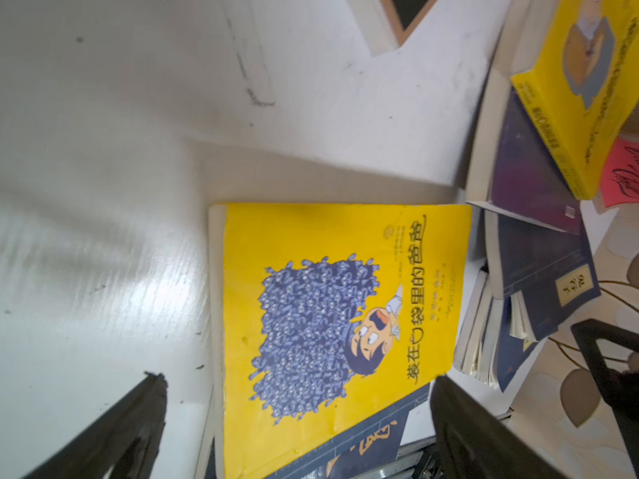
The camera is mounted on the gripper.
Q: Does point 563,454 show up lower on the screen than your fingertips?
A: yes
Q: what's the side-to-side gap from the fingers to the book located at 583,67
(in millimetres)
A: right by 229 mm
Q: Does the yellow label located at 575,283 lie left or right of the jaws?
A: right
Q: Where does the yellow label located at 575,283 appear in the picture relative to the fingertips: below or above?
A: above
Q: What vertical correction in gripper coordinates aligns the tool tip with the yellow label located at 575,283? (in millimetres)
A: down by 115 mm
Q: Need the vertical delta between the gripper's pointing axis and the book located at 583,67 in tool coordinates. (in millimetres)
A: up by 106 mm
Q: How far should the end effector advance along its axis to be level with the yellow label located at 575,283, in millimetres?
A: ~219 mm
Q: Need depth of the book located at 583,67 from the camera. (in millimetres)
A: ~214 mm
